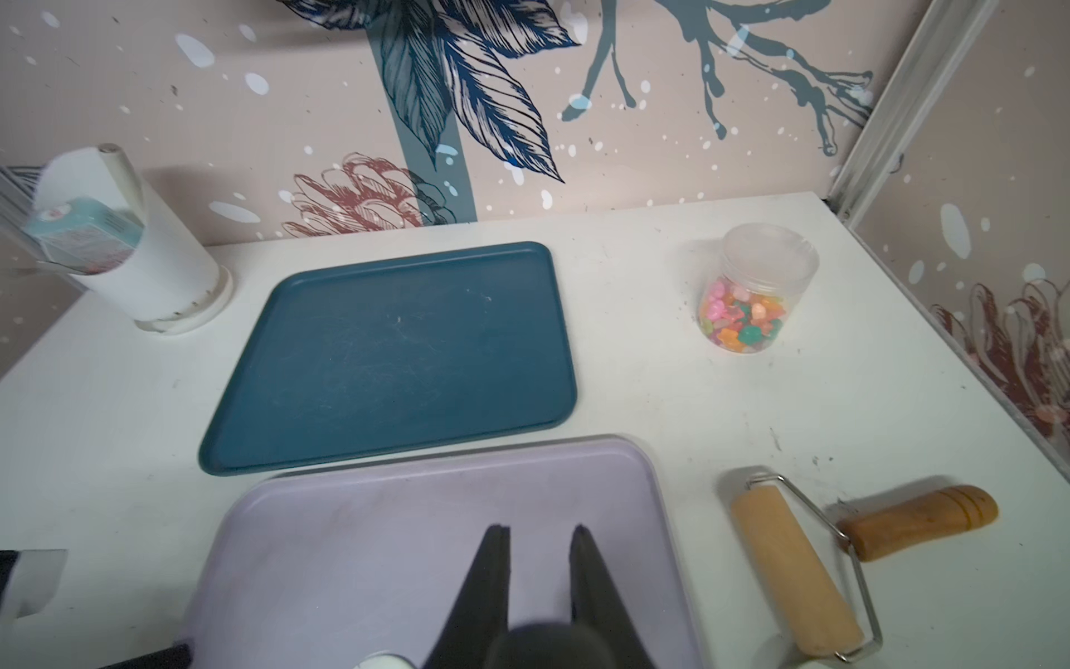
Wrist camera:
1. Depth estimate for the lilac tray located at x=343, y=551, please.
About 31.4 centimetres
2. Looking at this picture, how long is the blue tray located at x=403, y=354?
About 38.3 centimetres
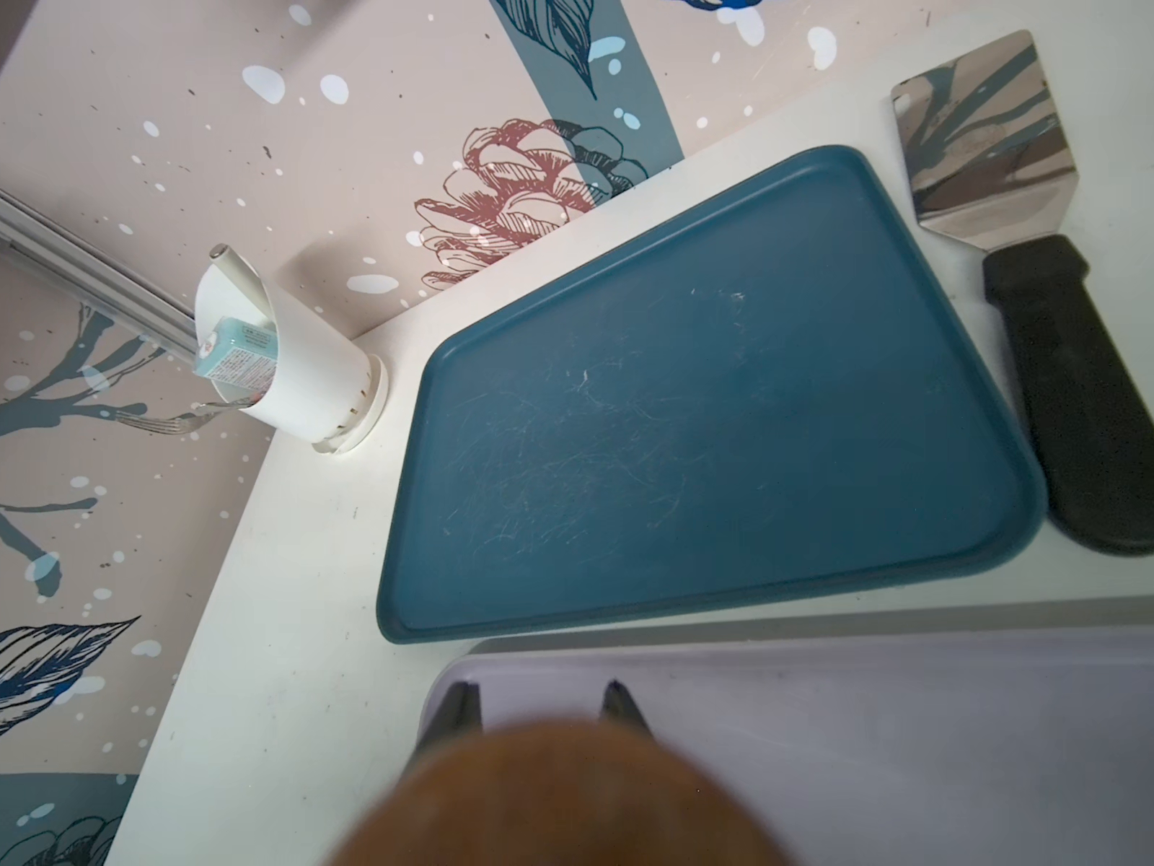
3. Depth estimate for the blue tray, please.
About 27.8 centimetres
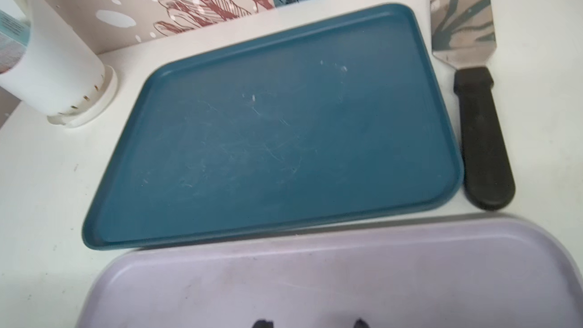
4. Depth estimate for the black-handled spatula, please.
About 34.7 centimetres
